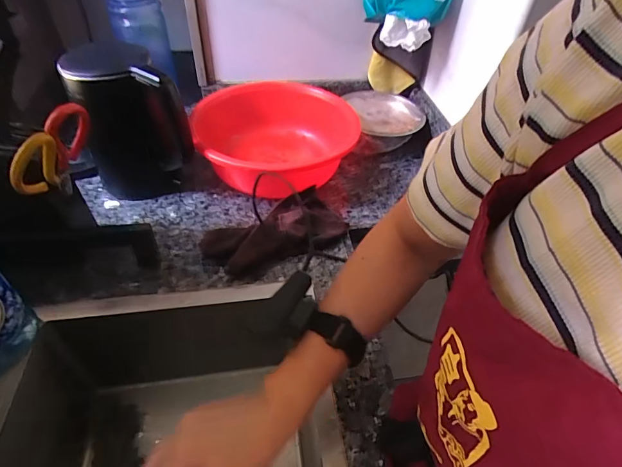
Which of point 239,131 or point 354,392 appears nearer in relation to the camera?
point 354,392

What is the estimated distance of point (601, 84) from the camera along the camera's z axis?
172 mm

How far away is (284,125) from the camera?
2.710ft

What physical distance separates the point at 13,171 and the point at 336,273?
1.390 feet

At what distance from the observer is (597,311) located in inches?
6.11

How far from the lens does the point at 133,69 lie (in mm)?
545

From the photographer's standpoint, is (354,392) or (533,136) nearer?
(533,136)

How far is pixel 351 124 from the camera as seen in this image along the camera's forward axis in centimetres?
82.5

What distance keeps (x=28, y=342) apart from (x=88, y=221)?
0.706 ft

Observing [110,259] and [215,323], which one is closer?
[110,259]

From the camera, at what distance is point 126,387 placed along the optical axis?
0.641 m

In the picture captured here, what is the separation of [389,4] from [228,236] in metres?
0.494

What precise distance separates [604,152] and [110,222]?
26.59 inches

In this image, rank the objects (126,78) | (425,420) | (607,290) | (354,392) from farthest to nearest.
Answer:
(126,78) > (354,392) > (425,420) > (607,290)

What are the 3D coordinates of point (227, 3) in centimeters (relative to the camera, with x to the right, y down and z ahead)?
(-16.7, -46.2, 77.0)

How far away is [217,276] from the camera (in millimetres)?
580

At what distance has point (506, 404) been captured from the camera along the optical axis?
17.4 centimetres

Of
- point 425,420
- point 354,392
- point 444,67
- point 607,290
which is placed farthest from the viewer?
point 444,67

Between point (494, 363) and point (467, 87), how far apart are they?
75.2 centimetres

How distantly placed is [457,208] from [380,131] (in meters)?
0.530

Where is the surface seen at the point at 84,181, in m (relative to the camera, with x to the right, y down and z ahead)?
(-0.425, -0.097, 0.717)

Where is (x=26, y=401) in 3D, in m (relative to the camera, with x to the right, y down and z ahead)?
(-0.427, 0.252, 0.573)

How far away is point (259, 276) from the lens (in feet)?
1.924
